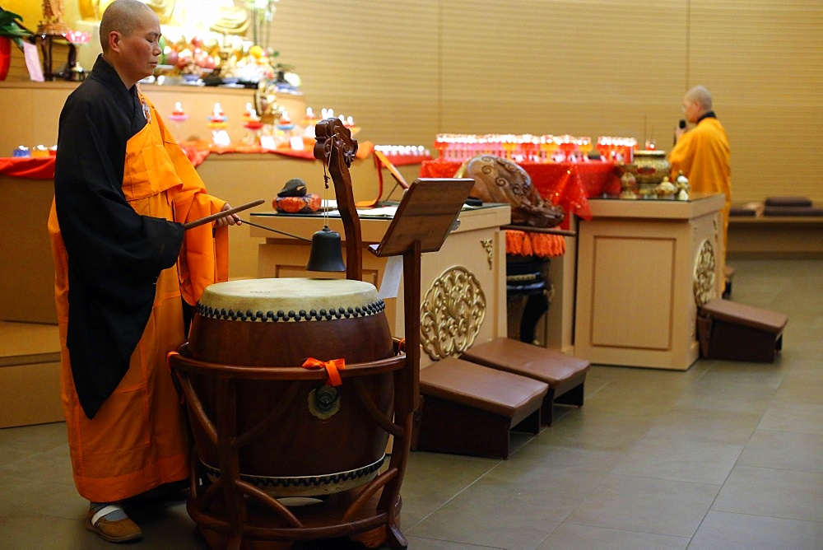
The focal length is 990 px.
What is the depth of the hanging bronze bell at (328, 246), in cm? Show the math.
Opposite edges: (326, 225), (326, 272)
Real size ≈ 12.6 cm
Apparent size = 272 − 225 = 47 px
Depth = focal length × real size / apparent size = 990 × 12.6 / 47 = 265.4 cm
